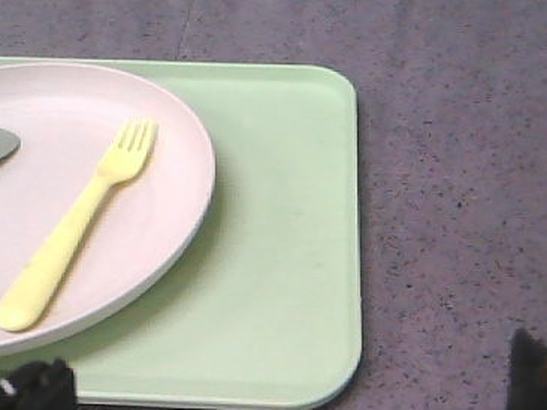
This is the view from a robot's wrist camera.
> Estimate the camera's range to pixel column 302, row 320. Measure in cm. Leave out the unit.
35.7
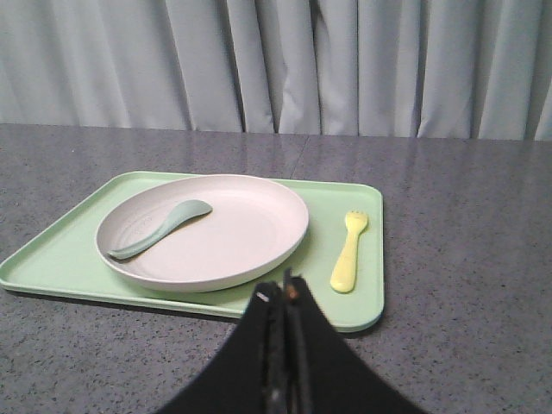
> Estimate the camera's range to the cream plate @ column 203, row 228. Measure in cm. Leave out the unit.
49.4
